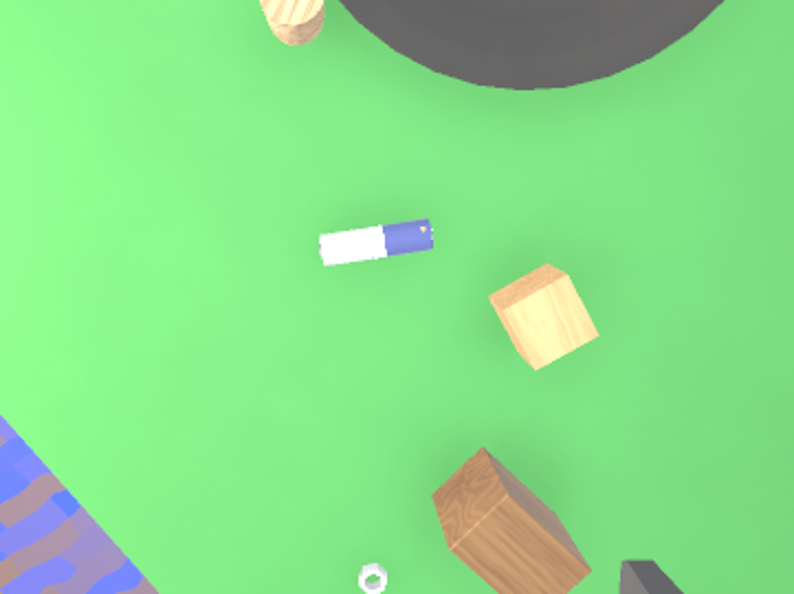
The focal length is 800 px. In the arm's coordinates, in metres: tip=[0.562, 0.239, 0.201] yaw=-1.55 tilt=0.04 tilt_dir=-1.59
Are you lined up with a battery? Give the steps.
Battery: pixel (377, 243)
Spot straight below the gripper: (304, 266)
Gap right in the image ≈ 0.033 m
Gap up in the image ≈ 0.013 m
Image right, in the arm's axes = (cos(yaw), sin(yaw)) = (cos(-1.55), sin(-1.55)) = (0.021, -1.000)
Image up, in the arm's axes = (-sin(yaw), cos(yaw)) = (1.000, 0.021)
Move = gap right × image right + gap up × image up = 0.033 × (0.021, -1.000) + 0.013 × (1.000, 0.021) = (0.014, -0.033) m
Goal = tip + move = (0.562, 0.239) + (0.014, -0.033) = (0.576, 0.206) m
Length of the move = √(0.014² + (-0.033)²) = 0.036 m
Lined up (within 0.02 m)? 0.036 ≥ 0.02, so no
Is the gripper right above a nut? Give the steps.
Nut: pixel (372, 586)
Spot straight below the gripper: (304, 266)
Gap right in the image ≈ 0.033 m
Gap up in the image ≈ -0.164 m
Image right, in the arm's axes = (cos(yaw), sin(yaw)) = (cos(-1.55), sin(-1.55)) = (0.021, -1.000)
Image up, in the arm's axes = (-sin(yaw), cos(yaw)) = (1.000, 0.021)
Move = gap right × image right + gap up × image up = 0.033 × (0.021, -1.000) + (-0.164) × (1.000, 0.021) = (-0.163, -0.036) m
Goal = tip + move = (0.562, 0.239) + (-0.163, -0.036) = (0.399, 0.203) m
Length of the move = √((-0.163)² + (-0.036)²) = 0.167 m
Lined up (within 0.02 m)? 0.167 ≥ 0.02, so no
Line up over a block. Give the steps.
Block: pixel (544, 315)
Spot straight below the gripper: (304, 266)
Gap right in the image ≈ 0.105 m
Gap up in the image ≈ -0.017 m
Image right, in the arm's axes = (cos(yaw), sin(yaw)) = (cos(-1.55), sin(-1.55)) = (0.021, -1.000)
Image up, in the arm's axes = (-sin(yaw), cos(yaw)) = (1.000, 0.021)
Move = gap right × image right + gap up × image up = 0.105 × (0.021, -1.000) + (-0.017) × (1.000, 0.021) = (-0.015, -0.105) m
Goal = tip + move = (0.562, 0.239) + (-0.015, -0.105) = (0.547, 0.134) m
Length of the move = √((-0.015)² + (-0.105)²) = 0.106 m
Lined up before moving (within 0.02 m)? 0.106 ≥ 0.02, so no
